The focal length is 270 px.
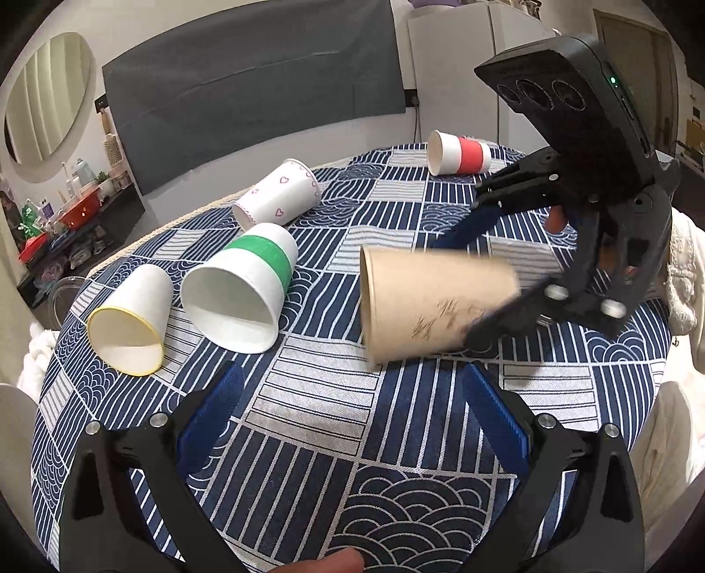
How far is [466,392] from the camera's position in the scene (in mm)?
106

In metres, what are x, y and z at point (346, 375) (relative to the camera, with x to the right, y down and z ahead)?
(-0.003, 0.054, 0.162)

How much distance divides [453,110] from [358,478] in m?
1.124

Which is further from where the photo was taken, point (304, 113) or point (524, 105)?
point (304, 113)

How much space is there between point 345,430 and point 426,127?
1235 millimetres

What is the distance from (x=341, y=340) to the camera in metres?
0.180

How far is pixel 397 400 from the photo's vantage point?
14.4cm

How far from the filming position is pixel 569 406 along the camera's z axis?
0.374 feet

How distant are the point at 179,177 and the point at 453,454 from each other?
1104 mm

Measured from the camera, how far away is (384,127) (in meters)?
1.012

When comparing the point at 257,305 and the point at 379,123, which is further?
the point at 379,123

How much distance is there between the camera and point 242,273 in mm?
148

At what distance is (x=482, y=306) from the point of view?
13.1 cm

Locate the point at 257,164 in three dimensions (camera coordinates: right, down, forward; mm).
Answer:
(-357, -467, 909)

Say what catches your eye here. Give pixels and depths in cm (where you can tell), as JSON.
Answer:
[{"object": "heart-print cup", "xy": [282, 194], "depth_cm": 27.9}, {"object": "blue patterned tablecloth", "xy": [352, 440], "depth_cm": 12.9}, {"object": "yellow-rimmed cup", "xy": [131, 318]}, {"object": "green-banded cup", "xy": [242, 287]}, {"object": "brown paper cup", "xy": [435, 303], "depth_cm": 12.9}, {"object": "red-banded cup", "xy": [458, 152], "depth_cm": 33.7}]

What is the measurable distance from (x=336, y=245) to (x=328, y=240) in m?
0.014

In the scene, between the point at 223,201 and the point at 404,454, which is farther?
the point at 223,201

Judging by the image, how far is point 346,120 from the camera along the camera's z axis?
0.935 m
